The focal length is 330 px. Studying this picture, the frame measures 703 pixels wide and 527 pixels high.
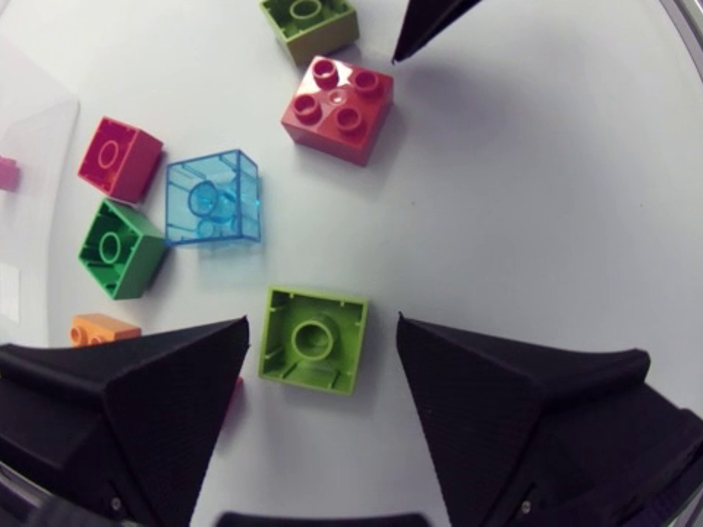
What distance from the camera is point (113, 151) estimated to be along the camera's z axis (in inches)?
4.61

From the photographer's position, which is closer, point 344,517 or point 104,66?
point 344,517

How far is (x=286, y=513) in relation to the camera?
0.401ft

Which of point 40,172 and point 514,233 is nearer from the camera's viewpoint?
point 514,233

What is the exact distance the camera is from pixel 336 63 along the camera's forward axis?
0.345 feet

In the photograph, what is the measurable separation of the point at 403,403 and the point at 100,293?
0.152 m

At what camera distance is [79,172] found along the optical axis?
11.2 cm

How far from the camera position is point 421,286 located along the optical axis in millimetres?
121

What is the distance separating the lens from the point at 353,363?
0.111 metres

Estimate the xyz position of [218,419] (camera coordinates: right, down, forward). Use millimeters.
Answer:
(-36, 45, 82)

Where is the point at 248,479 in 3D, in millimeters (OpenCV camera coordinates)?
(-44, 101, 124)

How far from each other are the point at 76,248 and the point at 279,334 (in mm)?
131

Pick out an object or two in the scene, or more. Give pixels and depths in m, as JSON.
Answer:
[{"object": "duplo bricks", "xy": [312, 340], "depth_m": 0.111}]

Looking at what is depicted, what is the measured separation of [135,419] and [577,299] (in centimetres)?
14.9

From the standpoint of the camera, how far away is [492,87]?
11.9cm

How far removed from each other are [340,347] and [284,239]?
0.151ft

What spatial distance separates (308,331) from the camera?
0.364 feet
